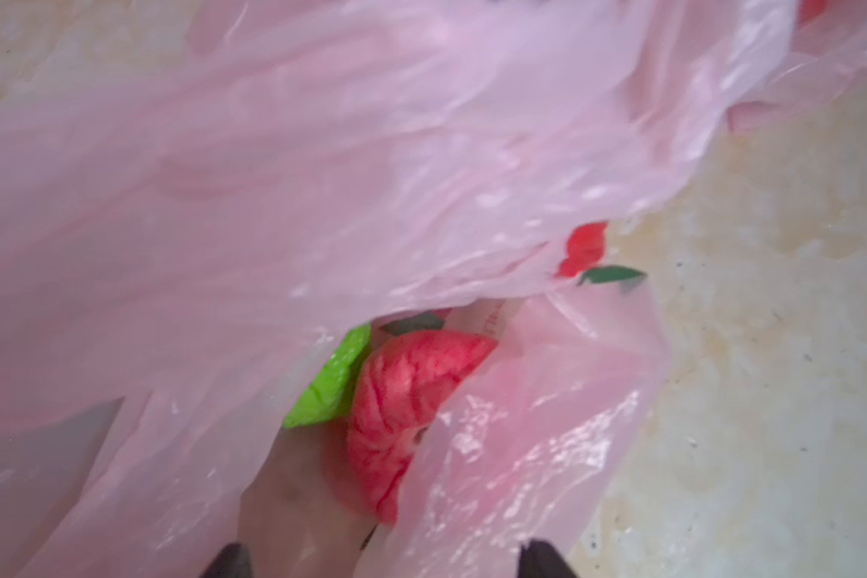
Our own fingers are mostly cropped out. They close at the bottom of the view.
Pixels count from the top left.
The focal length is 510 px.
Query: how much to nudge the hand left or right for the red apple located at (404, 400)
(Unit: cm) Use a full sentence.
Result: Compared with the fingertips, the red apple located at (404, 400) sits off to the side by 0.9 cm to the right.
